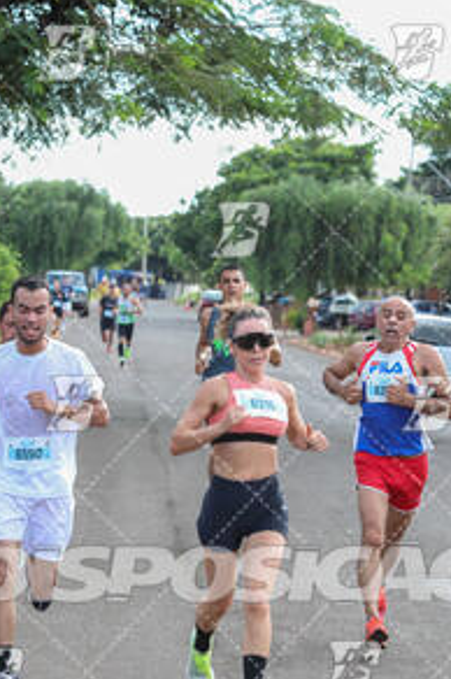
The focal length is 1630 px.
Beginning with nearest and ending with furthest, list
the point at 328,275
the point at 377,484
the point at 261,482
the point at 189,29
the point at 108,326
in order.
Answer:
the point at 261,482, the point at 377,484, the point at 189,29, the point at 108,326, the point at 328,275

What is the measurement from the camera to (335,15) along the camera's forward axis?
77.3ft

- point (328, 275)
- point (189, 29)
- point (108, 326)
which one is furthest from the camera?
point (328, 275)

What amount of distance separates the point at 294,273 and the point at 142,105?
130 feet

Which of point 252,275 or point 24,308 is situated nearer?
point 24,308

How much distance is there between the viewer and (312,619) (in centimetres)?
968

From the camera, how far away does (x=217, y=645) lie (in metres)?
8.82

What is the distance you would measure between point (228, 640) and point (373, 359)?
1748 millimetres

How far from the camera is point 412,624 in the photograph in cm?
956

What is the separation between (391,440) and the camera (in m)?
8.98

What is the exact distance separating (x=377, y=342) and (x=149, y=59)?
14261 mm

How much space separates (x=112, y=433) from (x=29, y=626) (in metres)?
12.5

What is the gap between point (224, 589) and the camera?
7.39m

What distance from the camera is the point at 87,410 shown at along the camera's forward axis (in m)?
7.54

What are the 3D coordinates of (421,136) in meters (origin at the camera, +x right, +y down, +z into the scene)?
(2.87, -2.96, 24.08)

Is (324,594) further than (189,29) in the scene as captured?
No

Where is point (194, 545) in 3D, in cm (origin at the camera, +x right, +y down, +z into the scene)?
(-24, 154, 1218)

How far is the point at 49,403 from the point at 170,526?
587cm

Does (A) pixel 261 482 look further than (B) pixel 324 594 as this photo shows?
No

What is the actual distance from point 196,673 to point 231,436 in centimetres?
113

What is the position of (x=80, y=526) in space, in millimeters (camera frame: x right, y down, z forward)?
(-1179, 1517, 13200)

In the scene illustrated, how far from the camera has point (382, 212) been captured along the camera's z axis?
214 ft

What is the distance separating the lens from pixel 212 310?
1420 centimetres
